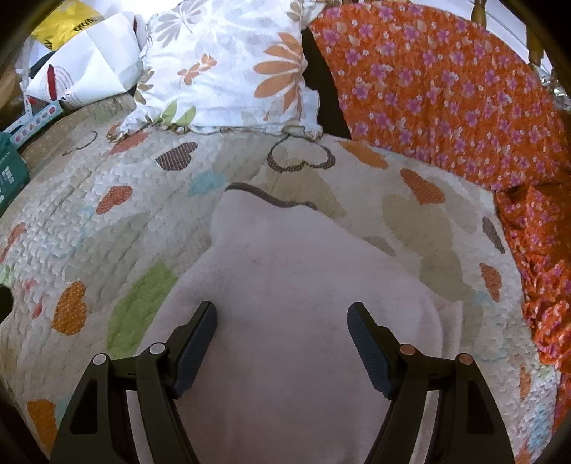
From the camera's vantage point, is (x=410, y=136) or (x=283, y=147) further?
(x=410, y=136)

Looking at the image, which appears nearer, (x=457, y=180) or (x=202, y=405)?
(x=202, y=405)

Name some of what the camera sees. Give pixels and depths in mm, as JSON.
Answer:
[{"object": "heart-patterned quilt", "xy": [106, 228], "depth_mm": 201}, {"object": "pale pinkish-white small garment", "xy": [306, 292], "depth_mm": 155}]

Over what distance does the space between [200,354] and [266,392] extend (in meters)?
0.054

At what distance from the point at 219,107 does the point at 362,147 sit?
0.263 m

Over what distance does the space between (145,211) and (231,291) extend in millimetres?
166

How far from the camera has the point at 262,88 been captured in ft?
0.963

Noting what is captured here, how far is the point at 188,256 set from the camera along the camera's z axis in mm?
183

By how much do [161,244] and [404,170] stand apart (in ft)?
1.203

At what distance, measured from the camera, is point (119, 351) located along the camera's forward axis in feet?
0.397

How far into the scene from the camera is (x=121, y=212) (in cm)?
21.8

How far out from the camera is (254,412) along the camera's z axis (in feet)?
0.349

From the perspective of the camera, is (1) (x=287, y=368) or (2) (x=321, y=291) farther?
(2) (x=321, y=291)

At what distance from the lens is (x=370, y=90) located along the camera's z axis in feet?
1.047

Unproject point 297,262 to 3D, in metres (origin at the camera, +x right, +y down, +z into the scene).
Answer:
(0.012, 0.013, 0.166)

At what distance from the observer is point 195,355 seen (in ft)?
0.285

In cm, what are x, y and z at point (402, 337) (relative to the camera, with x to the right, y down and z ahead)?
(8.6, 6.6, 13.1)

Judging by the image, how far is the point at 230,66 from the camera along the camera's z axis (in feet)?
0.892
